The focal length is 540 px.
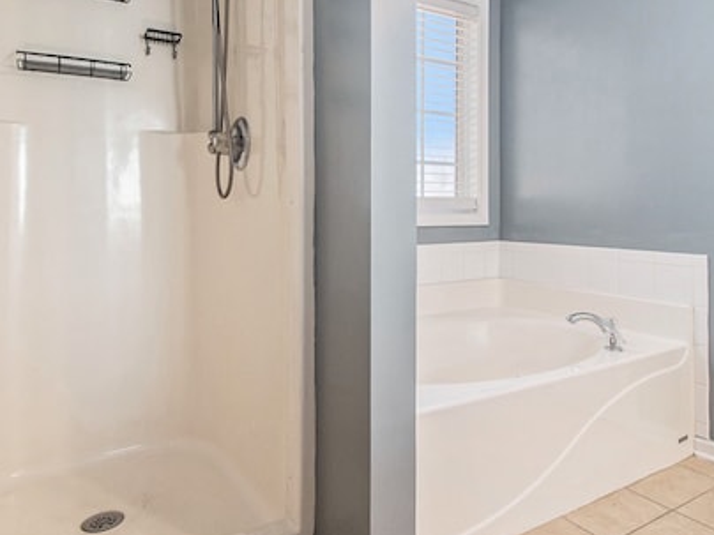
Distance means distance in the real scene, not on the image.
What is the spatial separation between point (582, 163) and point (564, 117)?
26 centimetres

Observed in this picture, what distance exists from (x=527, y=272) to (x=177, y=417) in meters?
1.88

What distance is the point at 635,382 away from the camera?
203 centimetres

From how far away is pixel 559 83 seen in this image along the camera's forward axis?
8.92 ft

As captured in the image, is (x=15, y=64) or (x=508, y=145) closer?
(x=15, y=64)

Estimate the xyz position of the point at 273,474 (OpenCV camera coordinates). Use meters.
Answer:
(-0.24, 0.58, 1.58)

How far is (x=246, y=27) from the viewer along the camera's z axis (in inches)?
67.7

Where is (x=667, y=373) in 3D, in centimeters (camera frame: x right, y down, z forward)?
(120, 41, 214)

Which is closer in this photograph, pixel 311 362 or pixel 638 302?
pixel 311 362

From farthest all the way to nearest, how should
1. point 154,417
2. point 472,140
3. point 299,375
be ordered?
point 472,140 → point 154,417 → point 299,375

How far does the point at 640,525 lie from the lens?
176 cm

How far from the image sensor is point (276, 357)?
1554 millimetres

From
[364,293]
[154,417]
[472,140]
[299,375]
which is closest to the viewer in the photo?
[364,293]

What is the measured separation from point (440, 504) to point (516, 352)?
1.26 meters

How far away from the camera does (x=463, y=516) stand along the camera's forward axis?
159 centimetres

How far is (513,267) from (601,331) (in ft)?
2.50

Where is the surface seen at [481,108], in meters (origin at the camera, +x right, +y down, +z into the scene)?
(0.69, -0.89, 2.97)

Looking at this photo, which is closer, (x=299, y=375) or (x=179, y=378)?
(x=299, y=375)

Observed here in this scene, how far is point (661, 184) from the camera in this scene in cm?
232

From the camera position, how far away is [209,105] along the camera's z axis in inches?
81.3

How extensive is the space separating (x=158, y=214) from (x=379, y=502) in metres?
1.40

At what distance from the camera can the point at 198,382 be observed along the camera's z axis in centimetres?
216

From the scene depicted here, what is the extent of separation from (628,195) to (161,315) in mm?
2087
